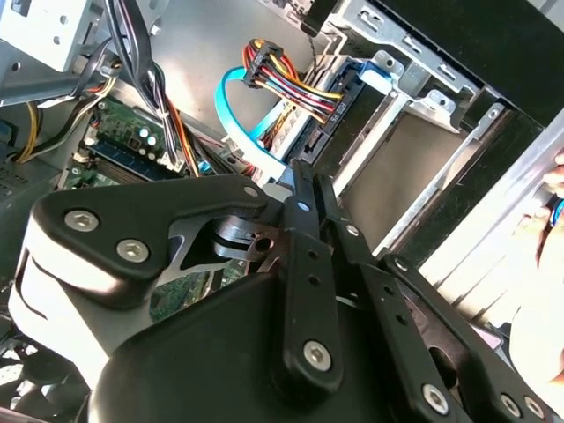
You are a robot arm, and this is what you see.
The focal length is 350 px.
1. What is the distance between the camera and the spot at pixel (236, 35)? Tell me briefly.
Around 31.1 cm.
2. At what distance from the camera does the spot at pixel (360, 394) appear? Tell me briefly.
It's 6.8 cm away.
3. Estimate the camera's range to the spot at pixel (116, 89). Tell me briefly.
It's roughly 31.5 cm from the lens.
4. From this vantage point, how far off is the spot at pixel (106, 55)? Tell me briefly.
The depth is 27.0 cm.
